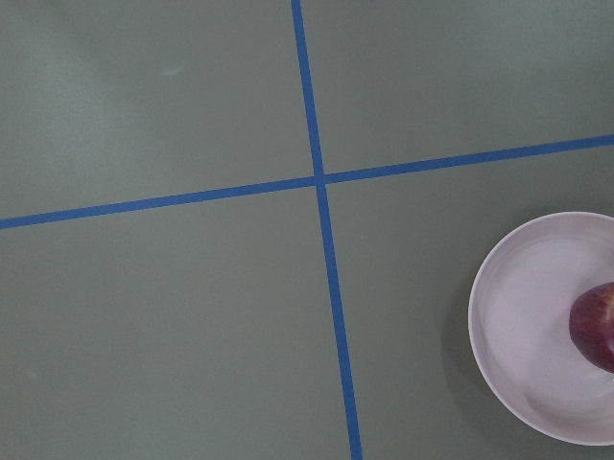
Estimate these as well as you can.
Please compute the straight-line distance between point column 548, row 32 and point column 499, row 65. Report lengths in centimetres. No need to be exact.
6

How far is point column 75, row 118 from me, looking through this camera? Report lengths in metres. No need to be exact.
0.48

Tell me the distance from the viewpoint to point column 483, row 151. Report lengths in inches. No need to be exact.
18

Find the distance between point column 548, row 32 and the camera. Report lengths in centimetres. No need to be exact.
46

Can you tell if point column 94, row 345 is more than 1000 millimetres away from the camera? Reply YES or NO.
NO

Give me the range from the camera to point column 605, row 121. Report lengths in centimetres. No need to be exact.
44

